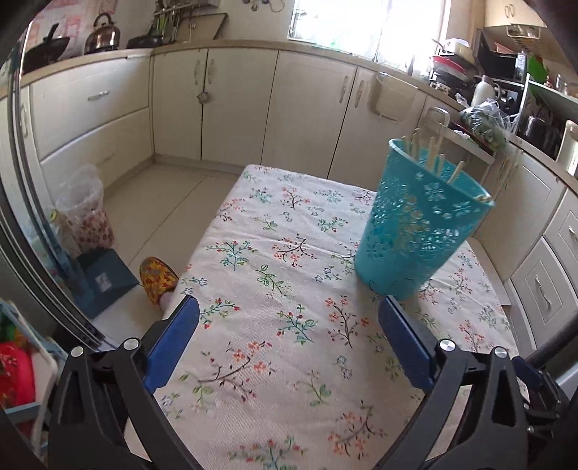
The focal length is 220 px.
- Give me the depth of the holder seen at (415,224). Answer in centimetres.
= 17.7
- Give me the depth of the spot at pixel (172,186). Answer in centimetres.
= 107.7
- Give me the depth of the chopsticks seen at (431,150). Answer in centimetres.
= 21.8
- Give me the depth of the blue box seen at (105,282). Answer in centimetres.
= 57.8
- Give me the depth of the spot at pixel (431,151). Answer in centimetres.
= 21.8
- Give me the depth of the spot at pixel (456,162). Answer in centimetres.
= 90.5
